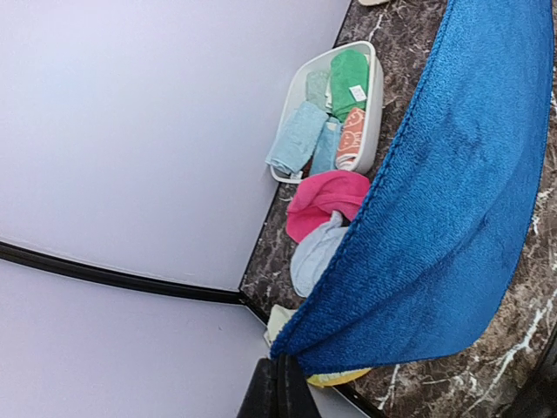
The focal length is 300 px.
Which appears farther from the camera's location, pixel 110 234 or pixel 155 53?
pixel 110 234

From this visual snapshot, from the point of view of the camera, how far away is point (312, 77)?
2.390 ft

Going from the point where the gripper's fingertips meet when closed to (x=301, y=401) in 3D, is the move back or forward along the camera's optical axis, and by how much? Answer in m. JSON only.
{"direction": "back", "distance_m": 0.028}

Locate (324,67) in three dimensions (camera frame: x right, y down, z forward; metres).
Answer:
(0.139, -0.374, 0.715)

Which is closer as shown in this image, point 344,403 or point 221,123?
point 344,403

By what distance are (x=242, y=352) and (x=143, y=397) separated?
0.280 metres

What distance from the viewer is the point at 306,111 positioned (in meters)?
0.642

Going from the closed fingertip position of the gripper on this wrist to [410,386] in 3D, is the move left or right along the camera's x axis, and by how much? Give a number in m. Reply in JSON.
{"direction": "right", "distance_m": 0.228}

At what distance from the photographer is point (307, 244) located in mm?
603

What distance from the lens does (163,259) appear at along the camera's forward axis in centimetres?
71.7

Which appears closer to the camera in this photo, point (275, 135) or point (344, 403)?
point (344, 403)

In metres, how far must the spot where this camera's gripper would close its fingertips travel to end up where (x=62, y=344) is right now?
0.447

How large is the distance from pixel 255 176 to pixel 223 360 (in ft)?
1.545

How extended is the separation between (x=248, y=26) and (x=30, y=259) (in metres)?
0.765

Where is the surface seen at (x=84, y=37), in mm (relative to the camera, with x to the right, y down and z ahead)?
(-396, -366, 475)

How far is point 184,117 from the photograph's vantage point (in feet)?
2.154

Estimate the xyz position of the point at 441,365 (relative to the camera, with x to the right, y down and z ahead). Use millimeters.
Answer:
(268, 243, 372)

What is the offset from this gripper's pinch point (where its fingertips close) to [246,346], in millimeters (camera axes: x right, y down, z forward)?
(-57, 251, 531)

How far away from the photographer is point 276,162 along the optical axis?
25.78 inches

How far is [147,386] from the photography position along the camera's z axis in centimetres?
36.9

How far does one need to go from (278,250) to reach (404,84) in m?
0.500

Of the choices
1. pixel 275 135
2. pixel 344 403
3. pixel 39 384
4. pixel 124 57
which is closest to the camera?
pixel 39 384

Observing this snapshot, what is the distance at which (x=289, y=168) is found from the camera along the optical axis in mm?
653

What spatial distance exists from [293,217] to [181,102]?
377mm

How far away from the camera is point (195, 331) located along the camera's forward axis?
23.72 inches

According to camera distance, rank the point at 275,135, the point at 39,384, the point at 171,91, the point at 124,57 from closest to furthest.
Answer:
the point at 39,384
the point at 124,57
the point at 171,91
the point at 275,135

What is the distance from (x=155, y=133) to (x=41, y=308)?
1.442ft
